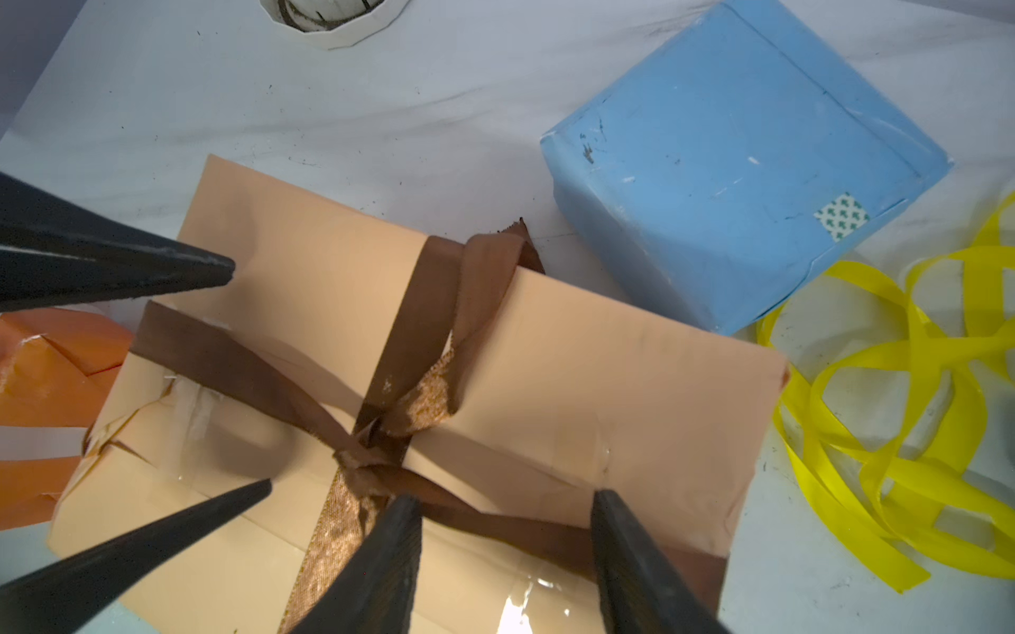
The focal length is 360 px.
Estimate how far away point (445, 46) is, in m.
0.310
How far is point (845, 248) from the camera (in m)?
0.166
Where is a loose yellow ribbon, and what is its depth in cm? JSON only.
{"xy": [906, 411], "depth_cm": 18.7}
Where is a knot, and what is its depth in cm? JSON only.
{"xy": [372, 460], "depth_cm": 11.9}
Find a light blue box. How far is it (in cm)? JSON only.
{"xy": [741, 165], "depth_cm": 17.3}
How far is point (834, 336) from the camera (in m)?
0.224
